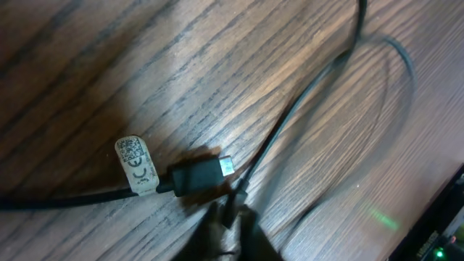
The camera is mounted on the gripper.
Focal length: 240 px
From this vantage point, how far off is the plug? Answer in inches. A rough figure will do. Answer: Around 4 inches.
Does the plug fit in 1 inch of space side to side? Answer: Yes.
